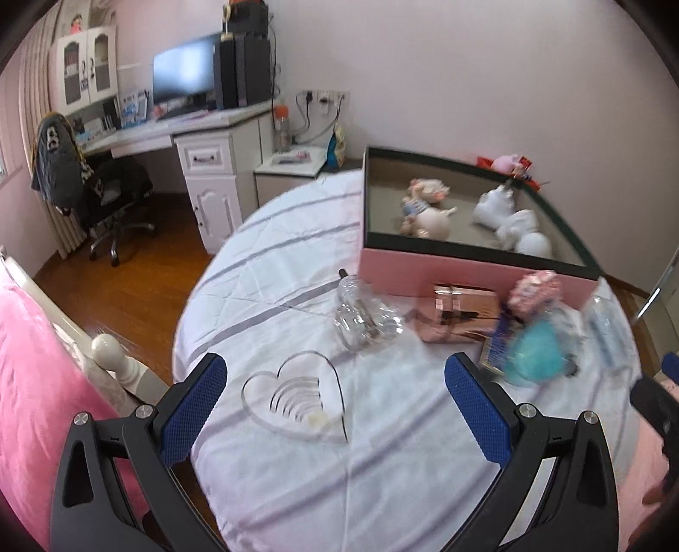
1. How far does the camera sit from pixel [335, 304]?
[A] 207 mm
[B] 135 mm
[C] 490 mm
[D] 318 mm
[A]
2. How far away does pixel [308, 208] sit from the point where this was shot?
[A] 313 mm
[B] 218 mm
[A]
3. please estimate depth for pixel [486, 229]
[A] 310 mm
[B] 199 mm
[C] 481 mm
[A]
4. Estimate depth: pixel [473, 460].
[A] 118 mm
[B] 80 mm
[A]
